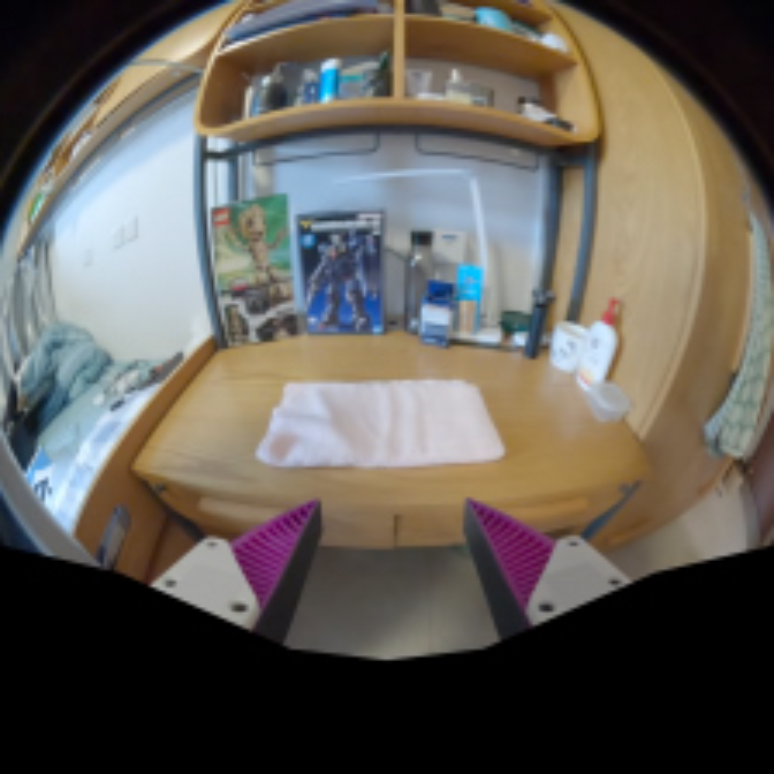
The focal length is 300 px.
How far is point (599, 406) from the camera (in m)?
0.461
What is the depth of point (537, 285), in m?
0.799
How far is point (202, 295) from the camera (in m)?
0.859
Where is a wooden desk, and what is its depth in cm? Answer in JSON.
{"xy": [209, 457], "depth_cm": 40.5}
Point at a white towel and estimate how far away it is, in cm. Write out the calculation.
Pixel: (385, 423)
Opposite edges: (271, 423), (492, 423)
Apparent size = 492 - 271 = 221 px
Real size ≈ 35.2 cm
Distance from the camera = focal length * real size / apparent size = 300 * 35.2 / 221 = 47.8 cm
